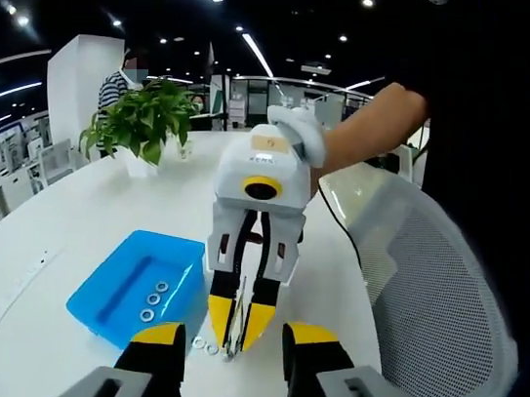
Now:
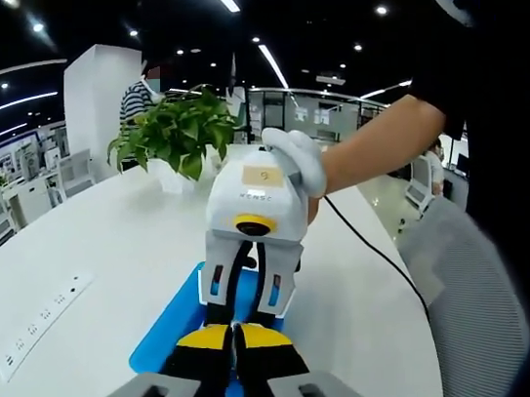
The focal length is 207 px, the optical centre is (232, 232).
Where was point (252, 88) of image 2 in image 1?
[236, 76]
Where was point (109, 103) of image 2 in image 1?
[92, 93]
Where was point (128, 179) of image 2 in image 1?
[101, 166]
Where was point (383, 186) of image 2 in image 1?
[365, 175]
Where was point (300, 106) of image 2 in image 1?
[285, 95]
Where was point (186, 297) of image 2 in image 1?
[121, 259]
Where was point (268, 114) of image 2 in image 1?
[252, 102]
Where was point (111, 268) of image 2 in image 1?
[75, 242]
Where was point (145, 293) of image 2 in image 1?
[98, 260]
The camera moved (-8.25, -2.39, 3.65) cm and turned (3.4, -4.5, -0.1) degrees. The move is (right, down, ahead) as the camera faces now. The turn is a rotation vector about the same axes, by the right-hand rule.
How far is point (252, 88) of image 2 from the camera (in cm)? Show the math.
Match in image 1: (236, 76)
Lens distortion: too large to triangulate
Depth by eye ≈ 518.6 cm
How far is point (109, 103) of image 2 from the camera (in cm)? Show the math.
Match in image 1: (92, 93)
Lens distortion: too large to triangulate
Depth by eye ≈ 220.0 cm
